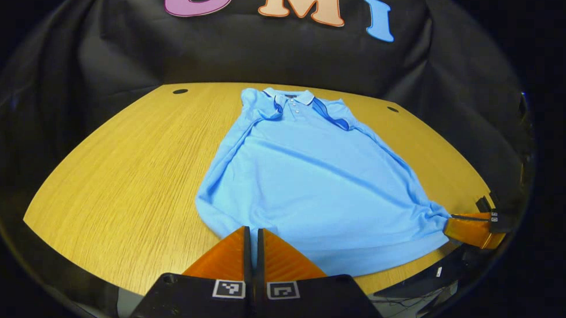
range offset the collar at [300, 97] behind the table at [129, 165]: 29.9 cm.
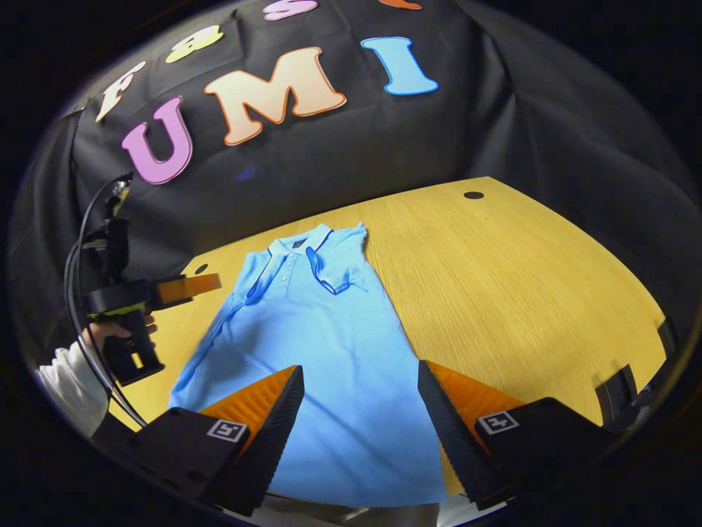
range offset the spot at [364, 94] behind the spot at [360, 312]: 16.4 cm.
